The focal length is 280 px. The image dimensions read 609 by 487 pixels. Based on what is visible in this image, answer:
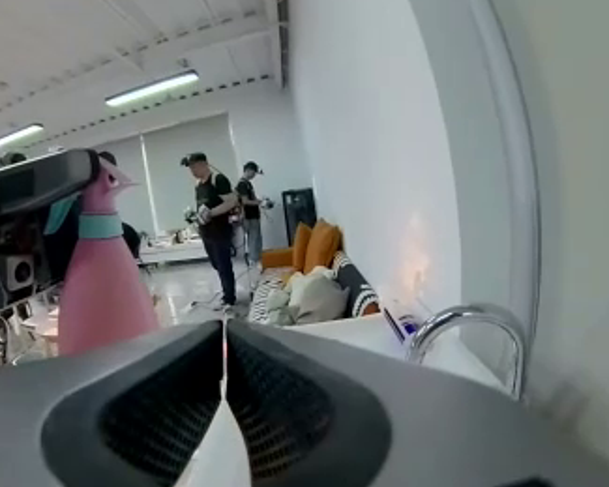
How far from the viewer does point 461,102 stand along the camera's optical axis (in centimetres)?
48.2

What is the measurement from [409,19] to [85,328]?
68.9cm

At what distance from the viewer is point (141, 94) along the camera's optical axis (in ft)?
7.644

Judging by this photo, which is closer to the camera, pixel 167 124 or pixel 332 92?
pixel 332 92

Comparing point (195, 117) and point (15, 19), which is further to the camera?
point (195, 117)

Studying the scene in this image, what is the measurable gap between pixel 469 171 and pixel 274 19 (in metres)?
2.310

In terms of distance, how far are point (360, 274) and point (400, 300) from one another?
0.565 m

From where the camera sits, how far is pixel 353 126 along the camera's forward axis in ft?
3.695

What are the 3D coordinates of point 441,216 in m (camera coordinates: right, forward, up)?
(0.291, 0.604, 0.049)

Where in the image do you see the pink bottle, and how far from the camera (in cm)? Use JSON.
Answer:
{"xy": [102, 276], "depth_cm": 15.9}

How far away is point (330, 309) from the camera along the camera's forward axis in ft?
4.485

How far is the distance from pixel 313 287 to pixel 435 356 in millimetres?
882

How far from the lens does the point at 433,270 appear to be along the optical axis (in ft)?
2.256

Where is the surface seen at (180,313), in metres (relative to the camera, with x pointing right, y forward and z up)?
(-1.186, 2.672, -0.741)

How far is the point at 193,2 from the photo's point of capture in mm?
1630

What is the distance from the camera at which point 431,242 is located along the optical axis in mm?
671

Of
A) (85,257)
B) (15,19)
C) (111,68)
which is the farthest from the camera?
(111,68)

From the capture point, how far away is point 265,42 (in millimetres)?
2568
